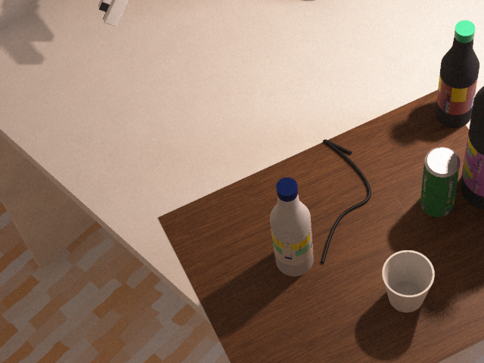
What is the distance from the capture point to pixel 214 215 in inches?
71.98

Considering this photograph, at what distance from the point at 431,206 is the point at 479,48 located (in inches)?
13.58

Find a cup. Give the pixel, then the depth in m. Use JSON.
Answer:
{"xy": [407, 279], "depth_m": 1.732}

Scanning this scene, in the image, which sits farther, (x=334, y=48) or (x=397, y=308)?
(x=334, y=48)

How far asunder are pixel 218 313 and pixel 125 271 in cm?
95.0

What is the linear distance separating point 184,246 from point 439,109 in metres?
0.476

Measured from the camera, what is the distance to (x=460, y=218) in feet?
5.863

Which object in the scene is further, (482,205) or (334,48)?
(334,48)

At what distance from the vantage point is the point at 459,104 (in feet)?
5.940

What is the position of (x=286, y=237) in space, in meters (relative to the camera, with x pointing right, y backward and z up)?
(0.065, -1.649, -0.082)

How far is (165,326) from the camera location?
8.468ft

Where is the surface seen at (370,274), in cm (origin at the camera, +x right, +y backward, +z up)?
(20.0, -175.2, -14.4)

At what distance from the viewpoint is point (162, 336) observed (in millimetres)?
2570

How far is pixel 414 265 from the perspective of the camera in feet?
5.568

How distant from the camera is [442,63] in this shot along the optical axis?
69.54 inches

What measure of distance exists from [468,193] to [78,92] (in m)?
0.695

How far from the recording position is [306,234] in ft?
5.455

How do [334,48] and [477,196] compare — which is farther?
[334,48]
